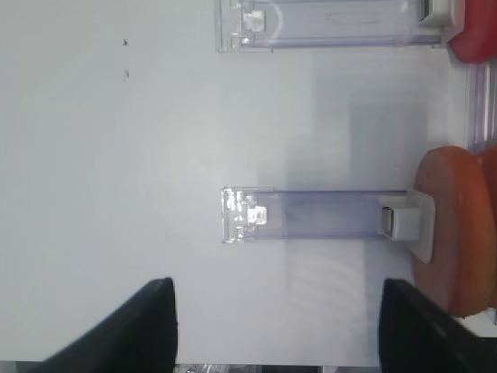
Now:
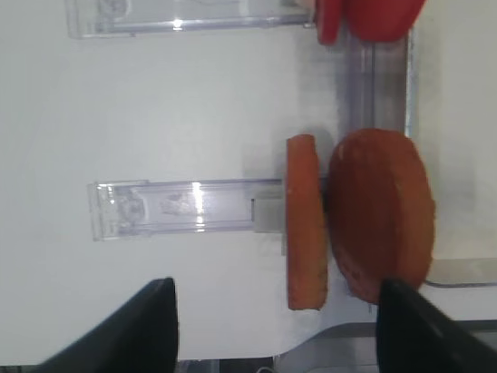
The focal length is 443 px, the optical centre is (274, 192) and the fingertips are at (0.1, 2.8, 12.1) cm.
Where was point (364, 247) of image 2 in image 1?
out of view
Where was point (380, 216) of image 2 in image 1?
out of view
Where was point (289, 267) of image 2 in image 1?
[458, 271]
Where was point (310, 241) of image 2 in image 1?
[484, 246]
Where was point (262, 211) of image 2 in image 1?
[401, 220]
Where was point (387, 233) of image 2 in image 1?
out of view
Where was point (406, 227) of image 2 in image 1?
out of view
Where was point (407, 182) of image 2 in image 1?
out of view
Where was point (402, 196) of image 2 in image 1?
out of view
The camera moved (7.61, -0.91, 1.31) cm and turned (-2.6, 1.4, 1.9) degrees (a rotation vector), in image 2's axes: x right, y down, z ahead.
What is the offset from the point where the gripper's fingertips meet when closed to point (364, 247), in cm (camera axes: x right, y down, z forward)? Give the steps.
Same point in image 1: out of view, so can't triangulate
Depth by eye ≈ 24.0 cm
Right of the camera = (x - centre x) × depth / focal length = (364 - 274) × 24.0 / 443 = 4.9 cm
Down from the camera = (y - centre y) × depth / focal length = (247 - 192) × 24.0 / 443 = 3.0 cm
Offset = (right, down, depth) - fingertips = (4.9, 3.0, 24.0) - (0.1, 2.8, 12.1) = (4.8, 0.2, 11.9) cm
Would the fingertips close on that exact spot? no
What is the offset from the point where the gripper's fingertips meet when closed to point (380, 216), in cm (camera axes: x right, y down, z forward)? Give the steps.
Same point in image 1: out of view, so can't triangulate
Depth by eye ≈ 21.8 cm
Right of the camera = (x - centre x) × depth / focal length = (380 - 274) × 21.8 / 443 = 5.2 cm
Down from the camera = (y - centre y) × depth / focal length = (216 - 192) × 21.8 / 443 = 1.2 cm
Offset = (right, down, depth) - fingertips = (5.2, 1.2, 21.8) - (0.1, 2.8, 12.1) = (5.1, -1.6, 9.7) cm
Would the fingertips close on that exact spot? no
